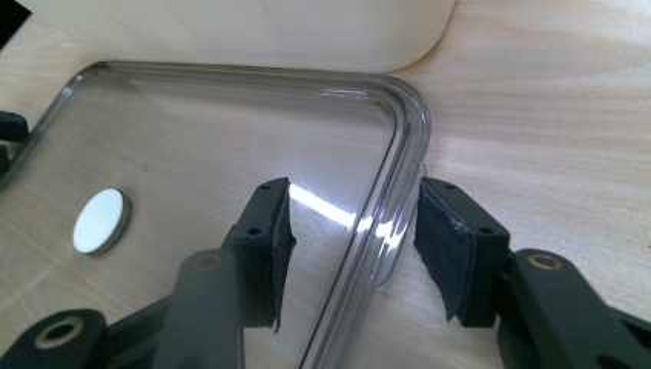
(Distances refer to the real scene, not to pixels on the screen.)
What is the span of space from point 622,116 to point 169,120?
20.8cm

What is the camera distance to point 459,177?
115mm

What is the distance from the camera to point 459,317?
76 mm

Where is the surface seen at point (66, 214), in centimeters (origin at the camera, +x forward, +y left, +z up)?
(20.2, 15.7, -1.9)

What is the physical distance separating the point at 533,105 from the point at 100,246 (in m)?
0.203

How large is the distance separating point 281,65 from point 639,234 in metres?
0.151

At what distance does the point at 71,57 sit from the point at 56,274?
0.736 ft

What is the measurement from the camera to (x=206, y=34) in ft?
0.539

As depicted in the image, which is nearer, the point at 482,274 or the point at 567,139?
the point at 482,274

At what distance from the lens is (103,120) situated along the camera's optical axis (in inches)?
9.07

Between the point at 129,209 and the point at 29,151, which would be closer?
the point at 129,209

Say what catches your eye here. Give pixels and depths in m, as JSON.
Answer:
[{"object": "box wall", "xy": [254, 29], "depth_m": 0.146}]

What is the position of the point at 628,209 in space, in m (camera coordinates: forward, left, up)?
(0.092, -0.084, -0.007)

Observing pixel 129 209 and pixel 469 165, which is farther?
pixel 129 209

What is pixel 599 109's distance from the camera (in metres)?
0.106

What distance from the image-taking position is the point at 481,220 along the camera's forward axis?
7.4 cm

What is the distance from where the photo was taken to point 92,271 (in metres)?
0.170

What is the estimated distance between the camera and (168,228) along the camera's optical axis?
6.31 inches
